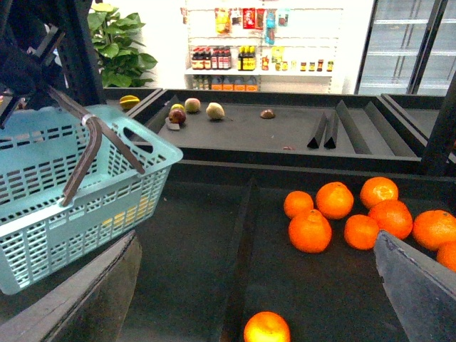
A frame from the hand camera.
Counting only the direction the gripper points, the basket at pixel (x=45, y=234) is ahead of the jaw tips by 228 mm.
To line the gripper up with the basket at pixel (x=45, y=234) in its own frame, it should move 270 mm to the left and 206 mm down.
